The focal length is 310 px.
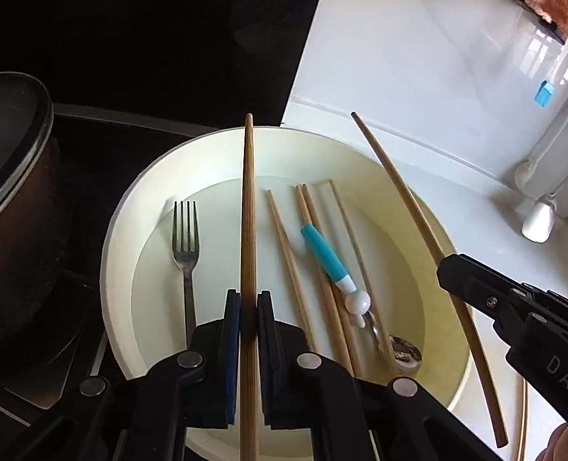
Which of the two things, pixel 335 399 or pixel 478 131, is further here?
pixel 478 131

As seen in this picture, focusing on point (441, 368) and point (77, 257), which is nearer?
point (77, 257)

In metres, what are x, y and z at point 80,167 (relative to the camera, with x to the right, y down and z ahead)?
(-0.194, -0.060, 0.247)

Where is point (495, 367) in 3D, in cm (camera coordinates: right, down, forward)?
(25.0, 15.8, 27.3)

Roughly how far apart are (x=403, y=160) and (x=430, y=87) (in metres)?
0.129

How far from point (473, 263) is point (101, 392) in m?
0.158

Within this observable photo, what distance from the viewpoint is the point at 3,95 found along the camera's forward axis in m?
0.139

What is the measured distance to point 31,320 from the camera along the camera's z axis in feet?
0.470

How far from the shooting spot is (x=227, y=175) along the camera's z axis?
0.297 meters

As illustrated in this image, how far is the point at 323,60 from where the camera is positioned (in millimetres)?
369

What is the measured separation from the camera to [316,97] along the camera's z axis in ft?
1.362

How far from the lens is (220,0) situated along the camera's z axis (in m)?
0.245

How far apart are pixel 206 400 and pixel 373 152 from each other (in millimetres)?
450

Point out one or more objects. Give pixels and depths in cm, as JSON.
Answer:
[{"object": "cream bowl", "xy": [127, 228], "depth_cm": 19.8}, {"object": "blue handle", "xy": [326, 257], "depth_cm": 25.4}, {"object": "long wooden chopstick", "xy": [248, 207], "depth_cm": 15.7}, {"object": "metal spoon", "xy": [405, 351], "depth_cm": 22.9}, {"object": "fork", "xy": [186, 248], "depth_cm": 24.3}]

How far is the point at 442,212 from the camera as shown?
0.421 m

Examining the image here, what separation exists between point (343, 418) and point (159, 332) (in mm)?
177

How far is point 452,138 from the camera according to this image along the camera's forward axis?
441 mm

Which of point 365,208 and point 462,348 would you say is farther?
point 365,208
